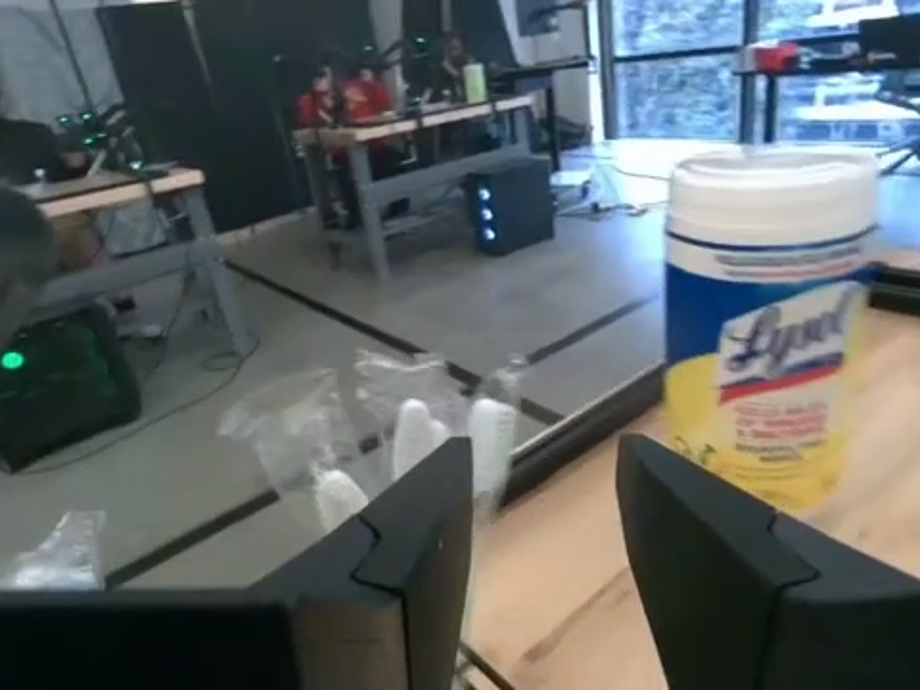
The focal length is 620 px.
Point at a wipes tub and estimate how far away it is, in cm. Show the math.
Position in the image: (769, 223)
Endpoints: (668, 316), (860, 335)
Apparent size = √((860 − 668)² + (335 − 316)²) = 193 px
Real size ≈ 10.0 cm
Depth = focal length × real size ÷ apparent size = 620 × 10.0 ÷ 193 = 32.1 cm
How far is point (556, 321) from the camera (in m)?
2.92
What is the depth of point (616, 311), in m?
2.93
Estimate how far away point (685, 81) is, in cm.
505.9
